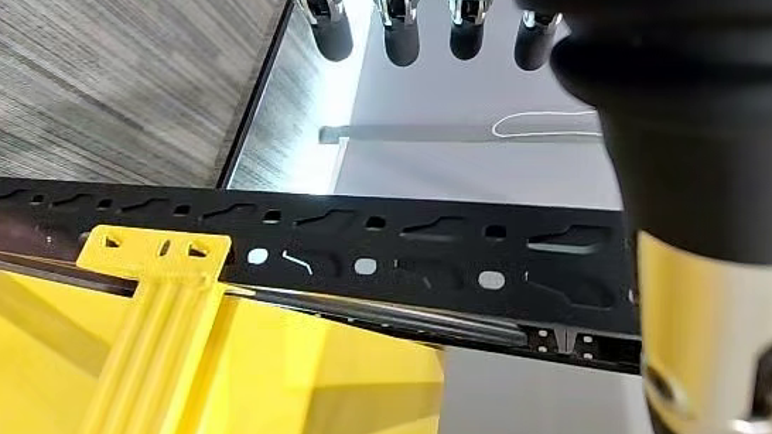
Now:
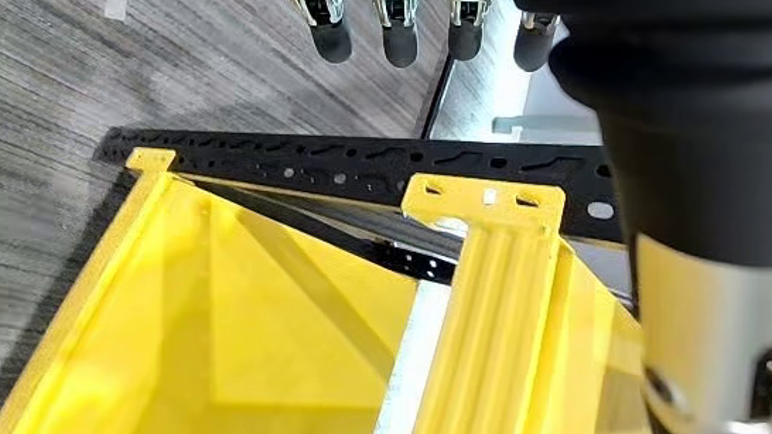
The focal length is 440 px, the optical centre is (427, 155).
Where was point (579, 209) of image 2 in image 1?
[241, 257]
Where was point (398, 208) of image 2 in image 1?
[74, 264]
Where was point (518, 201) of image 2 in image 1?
[190, 251]
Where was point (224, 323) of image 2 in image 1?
out of view
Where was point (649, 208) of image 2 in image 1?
on the gripper
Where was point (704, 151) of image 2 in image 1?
on the gripper
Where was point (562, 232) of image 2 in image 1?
[221, 282]
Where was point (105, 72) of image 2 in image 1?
out of view
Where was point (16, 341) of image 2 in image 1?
out of view
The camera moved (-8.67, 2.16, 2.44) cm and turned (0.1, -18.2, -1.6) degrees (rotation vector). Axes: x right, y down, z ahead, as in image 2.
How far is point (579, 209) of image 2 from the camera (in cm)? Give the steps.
In image 1: (241, 257)
Lens distortion: small
With the camera's turn undone = (241, 257) rotated by (-0.1, 18.2, 1.6) degrees = (388, 247)
Shift in x = 388 - 579 = -191 px
Pixels from centre = 388 - 427 = -39 px
Depth = (focal length * move right - pixels from centre * move ahead) / shift = (440 * (-8.67) - (-39) * 2.44) / (-191) = (-3814.8 - (-95.16)) / (-191) = -3719.64 / (-191) = 19.5 cm
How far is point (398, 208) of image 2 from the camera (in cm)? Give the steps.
In image 1: (74, 264)
Lens distortion: small
With the camera's turn undone = (74, 264) rotated by (-0.1, 18.2, 1.6) degrees = (260, 240)
Shift in x = 260 - 398 = -138 px
Pixels from centre = 260 - 427 = -167 px
Depth = (focal length * move right - pixels from centre * move ahead) / shift = (440 * (-8.67) - (-167) * 2.44) / (-138) = (-3814.8 - (-407.48)) / (-138) = -3407.32 / (-138) = 24.7 cm
